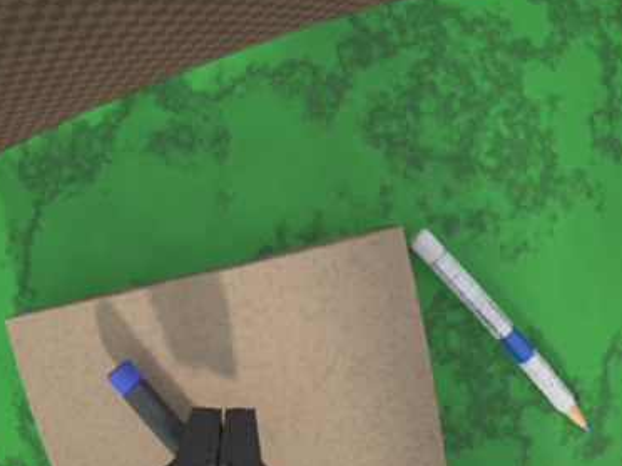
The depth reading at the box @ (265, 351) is 16 cm.
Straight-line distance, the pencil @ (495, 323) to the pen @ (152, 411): 12 cm.
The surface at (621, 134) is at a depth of 18 cm.
